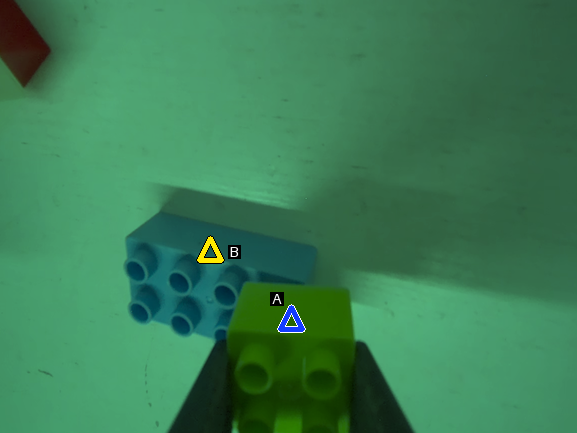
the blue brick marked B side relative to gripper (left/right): left
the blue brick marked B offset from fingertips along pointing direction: 2.6 centimeters
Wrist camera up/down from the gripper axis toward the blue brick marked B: up
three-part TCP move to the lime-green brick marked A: 0.1 centimeters right, 1.7 centimeters up, 0.1 centimeters back
